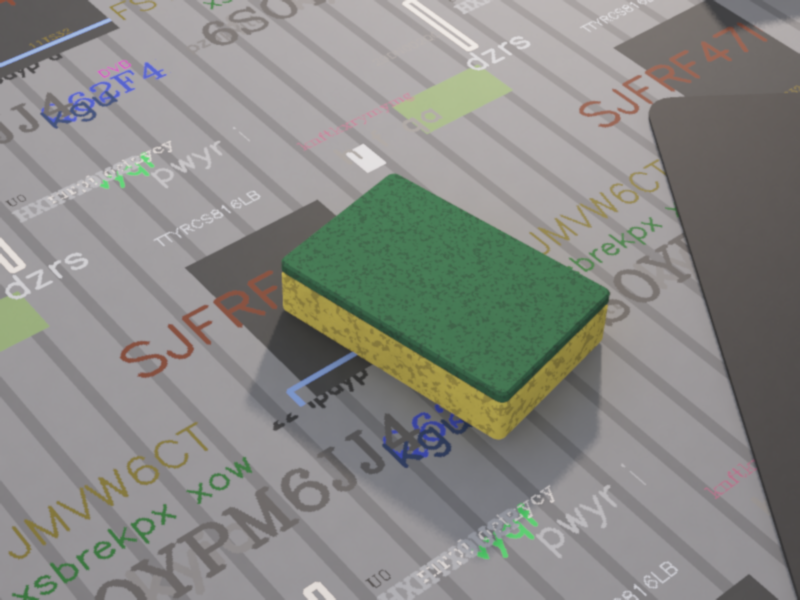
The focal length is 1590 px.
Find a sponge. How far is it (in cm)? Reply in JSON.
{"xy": [445, 303], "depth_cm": 60.9}
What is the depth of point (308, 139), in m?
0.720
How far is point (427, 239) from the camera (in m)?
0.634
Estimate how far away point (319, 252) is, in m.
0.628
